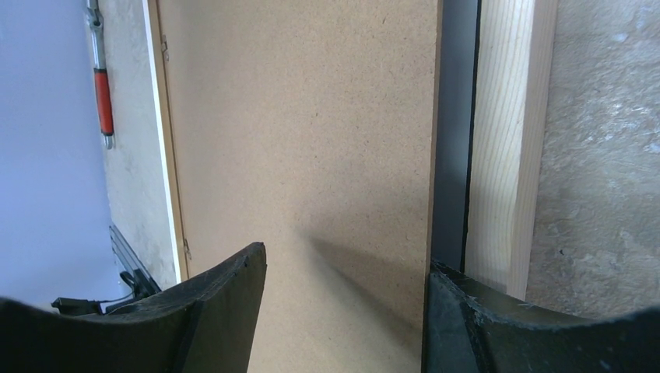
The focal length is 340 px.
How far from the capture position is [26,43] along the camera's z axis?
0.582m

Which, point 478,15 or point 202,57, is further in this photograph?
point 202,57

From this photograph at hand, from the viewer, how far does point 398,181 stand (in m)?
0.122

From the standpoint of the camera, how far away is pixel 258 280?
0.419 ft

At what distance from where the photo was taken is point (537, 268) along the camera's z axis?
117 mm

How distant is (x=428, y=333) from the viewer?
0.102 metres

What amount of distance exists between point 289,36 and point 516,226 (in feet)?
0.425

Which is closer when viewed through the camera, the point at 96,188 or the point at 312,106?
the point at 312,106

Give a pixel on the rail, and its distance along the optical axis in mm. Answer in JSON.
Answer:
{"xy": [502, 140], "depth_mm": 114}

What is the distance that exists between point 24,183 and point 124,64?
37.6cm

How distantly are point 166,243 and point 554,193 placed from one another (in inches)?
17.88

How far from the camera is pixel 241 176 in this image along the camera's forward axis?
22.3 cm

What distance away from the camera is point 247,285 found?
0.367ft

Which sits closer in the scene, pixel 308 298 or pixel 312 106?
pixel 312 106

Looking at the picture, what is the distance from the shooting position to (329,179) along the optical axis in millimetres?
152

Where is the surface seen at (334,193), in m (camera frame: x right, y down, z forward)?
(-0.001, 0.001, 0.151)

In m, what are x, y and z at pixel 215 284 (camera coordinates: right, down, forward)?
(-0.033, 0.025, 0.092)

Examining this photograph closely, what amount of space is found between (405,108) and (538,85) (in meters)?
0.042
